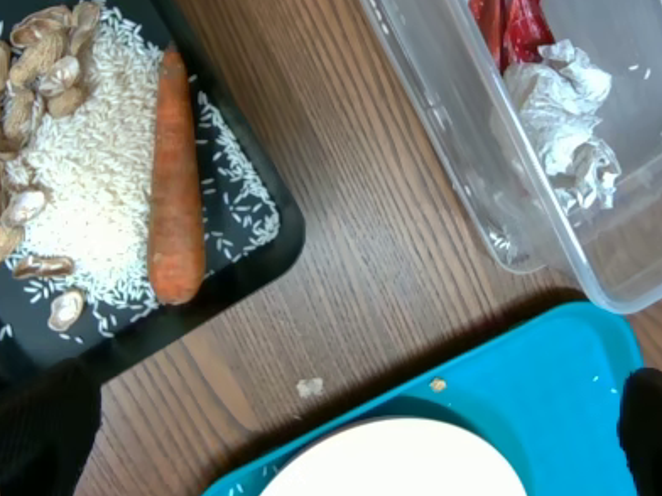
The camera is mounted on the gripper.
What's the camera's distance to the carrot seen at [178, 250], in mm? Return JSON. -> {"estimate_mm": 266}
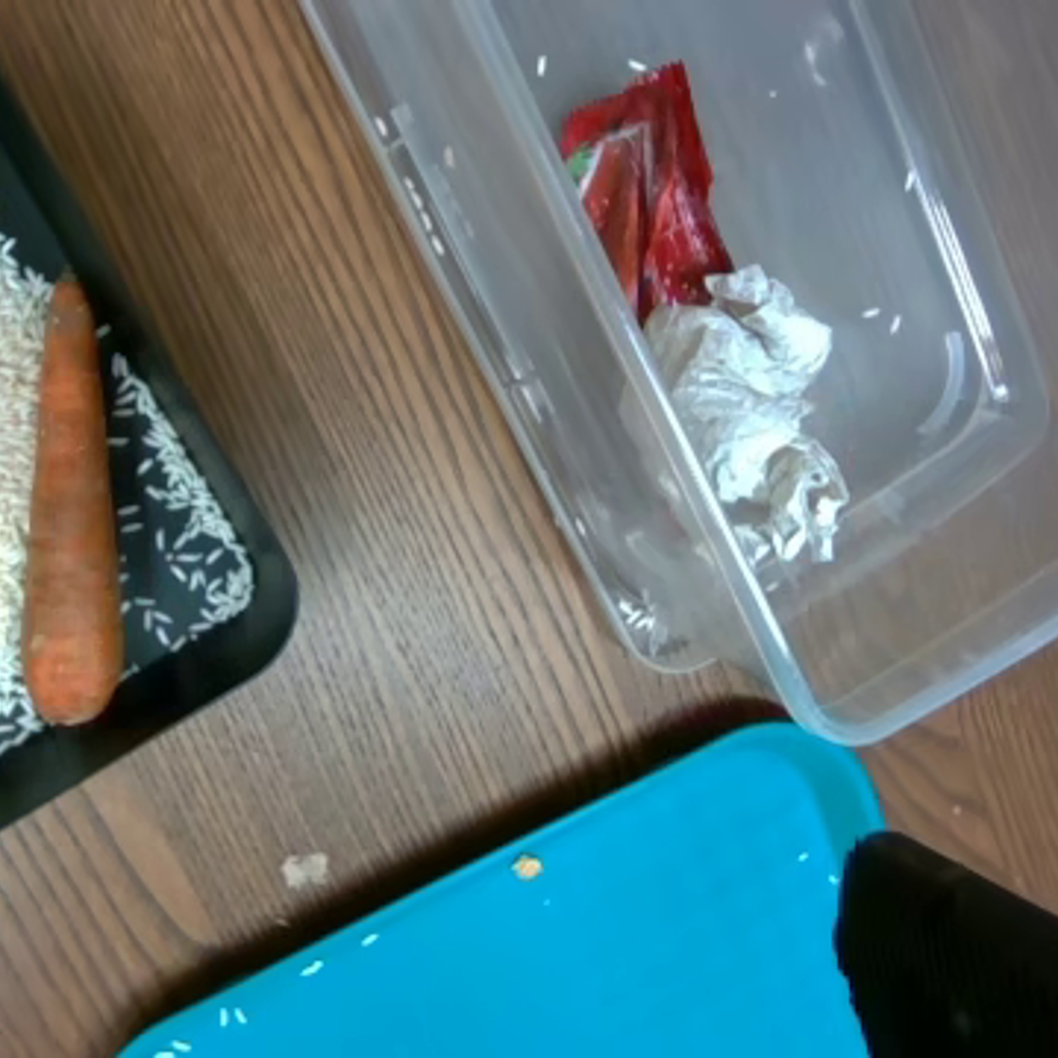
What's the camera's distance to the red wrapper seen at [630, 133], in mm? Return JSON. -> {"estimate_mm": 290}
